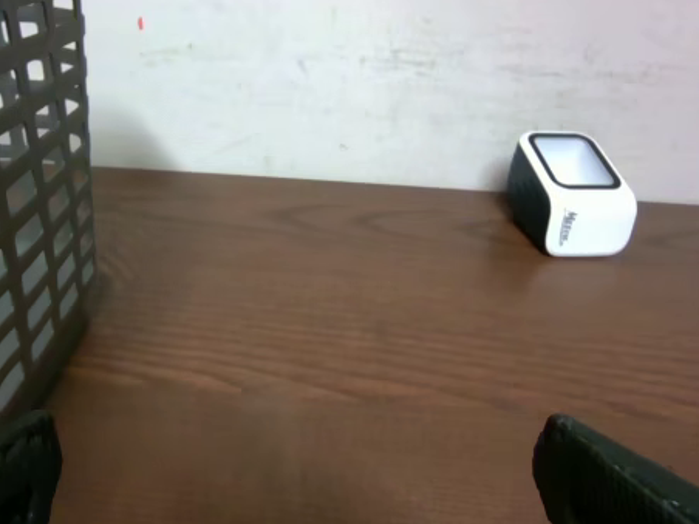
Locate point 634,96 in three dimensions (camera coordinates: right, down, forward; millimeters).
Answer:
(305, -178, 575)

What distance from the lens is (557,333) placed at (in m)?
0.404

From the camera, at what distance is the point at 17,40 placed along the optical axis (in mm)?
198

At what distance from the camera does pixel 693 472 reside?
0.307 metres

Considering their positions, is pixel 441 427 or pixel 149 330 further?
pixel 149 330

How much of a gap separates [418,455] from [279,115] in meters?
0.406

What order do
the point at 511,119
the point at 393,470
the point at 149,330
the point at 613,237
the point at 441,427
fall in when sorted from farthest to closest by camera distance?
the point at 511,119 > the point at 613,237 > the point at 149,330 > the point at 441,427 > the point at 393,470

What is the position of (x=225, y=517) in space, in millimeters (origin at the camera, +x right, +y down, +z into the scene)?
(-63, 128, 245)

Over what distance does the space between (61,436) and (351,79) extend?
441 mm

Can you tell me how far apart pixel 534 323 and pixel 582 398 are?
76 millimetres

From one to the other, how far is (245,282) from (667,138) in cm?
50.5

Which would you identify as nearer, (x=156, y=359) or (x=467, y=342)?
(x=156, y=359)

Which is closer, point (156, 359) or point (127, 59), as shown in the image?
point (156, 359)

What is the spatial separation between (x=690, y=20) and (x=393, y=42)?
0.963ft

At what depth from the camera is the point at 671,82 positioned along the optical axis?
0.569 metres

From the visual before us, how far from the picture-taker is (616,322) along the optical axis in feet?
1.384

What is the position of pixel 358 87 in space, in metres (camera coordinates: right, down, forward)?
(0.007, -0.191, 0.552)

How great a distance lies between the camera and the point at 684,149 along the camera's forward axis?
2.001 feet

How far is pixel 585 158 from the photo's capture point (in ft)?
1.700

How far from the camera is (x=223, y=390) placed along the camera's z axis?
0.314m

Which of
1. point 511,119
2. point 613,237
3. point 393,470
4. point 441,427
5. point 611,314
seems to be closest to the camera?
point 393,470

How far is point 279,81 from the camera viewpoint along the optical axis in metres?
0.543

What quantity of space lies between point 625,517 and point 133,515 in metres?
0.237
